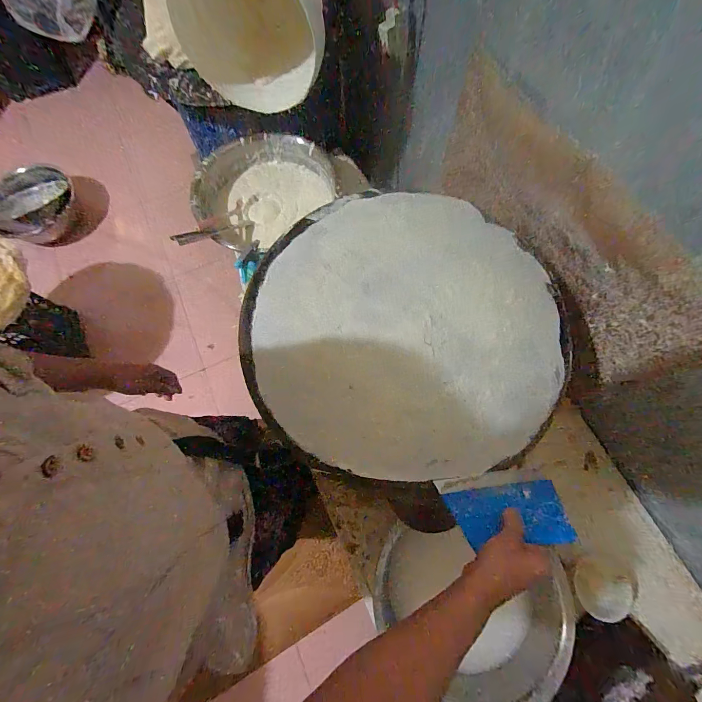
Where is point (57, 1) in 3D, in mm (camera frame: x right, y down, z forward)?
(-1038, -1235, 1152)

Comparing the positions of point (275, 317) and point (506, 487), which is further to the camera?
point (275, 317)

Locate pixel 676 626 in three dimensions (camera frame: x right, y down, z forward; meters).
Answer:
(0.609, 0.517, 0.611)

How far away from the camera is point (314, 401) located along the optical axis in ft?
1.667

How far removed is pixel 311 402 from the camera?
0.507m

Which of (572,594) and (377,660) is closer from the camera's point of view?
(377,660)

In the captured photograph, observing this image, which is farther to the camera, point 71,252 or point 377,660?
point 71,252

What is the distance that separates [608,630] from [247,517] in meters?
0.720

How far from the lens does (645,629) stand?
2.003ft

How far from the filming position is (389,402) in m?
0.506

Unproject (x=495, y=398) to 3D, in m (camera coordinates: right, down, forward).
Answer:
(0.225, 0.074, 0.506)

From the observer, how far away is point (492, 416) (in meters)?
0.500

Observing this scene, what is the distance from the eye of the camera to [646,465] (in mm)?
600

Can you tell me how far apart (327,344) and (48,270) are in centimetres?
143.5

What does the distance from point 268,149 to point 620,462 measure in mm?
1079

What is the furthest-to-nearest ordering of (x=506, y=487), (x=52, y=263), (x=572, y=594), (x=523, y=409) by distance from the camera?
(x=52, y=263)
(x=572, y=594)
(x=523, y=409)
(x=506, y=487)

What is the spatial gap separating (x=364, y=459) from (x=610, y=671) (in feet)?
2.034

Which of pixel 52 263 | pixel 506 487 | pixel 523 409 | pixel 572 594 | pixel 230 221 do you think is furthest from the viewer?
pixel 52 263

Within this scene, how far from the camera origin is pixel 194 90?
0.758 metres

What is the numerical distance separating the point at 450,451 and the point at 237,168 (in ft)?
3.021

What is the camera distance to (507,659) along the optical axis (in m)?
0.550

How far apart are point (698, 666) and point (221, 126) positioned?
59.35 inches

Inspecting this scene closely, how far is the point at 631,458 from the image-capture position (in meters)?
0.621
